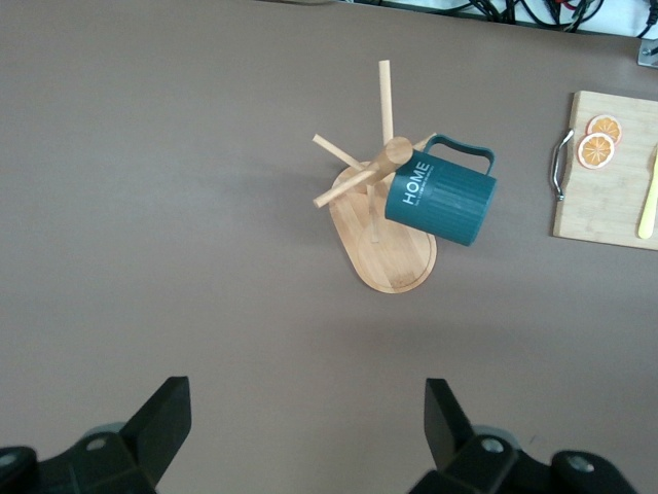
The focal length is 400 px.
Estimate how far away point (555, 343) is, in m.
0.68
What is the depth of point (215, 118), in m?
0.62
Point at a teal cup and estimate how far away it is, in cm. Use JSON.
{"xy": [439, 198], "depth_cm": 39.5}
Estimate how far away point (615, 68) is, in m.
0.66
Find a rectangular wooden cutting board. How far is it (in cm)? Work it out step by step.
Location: (599, 210)
Edges: (605, 242), (625, 97)
Size in the image = sqrt((625 - 605)^2 + (242 - 97)^2) = 146 px
True size: about 23.7 cm
Depth = focal length * true size / size in the image = 400 * 23.7 / 146 = 64.9 cm
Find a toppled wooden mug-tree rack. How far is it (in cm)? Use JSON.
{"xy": [392, 254], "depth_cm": 64.0}
